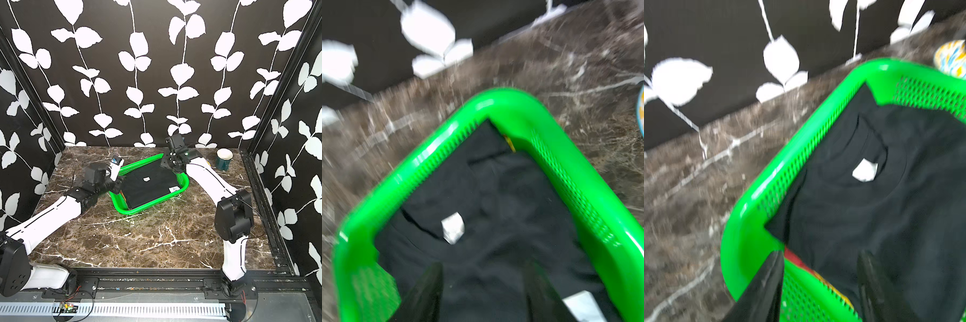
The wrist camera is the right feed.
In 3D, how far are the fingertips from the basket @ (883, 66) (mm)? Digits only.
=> 283
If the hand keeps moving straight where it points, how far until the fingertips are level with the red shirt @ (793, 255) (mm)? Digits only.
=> 96
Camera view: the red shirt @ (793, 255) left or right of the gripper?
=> left
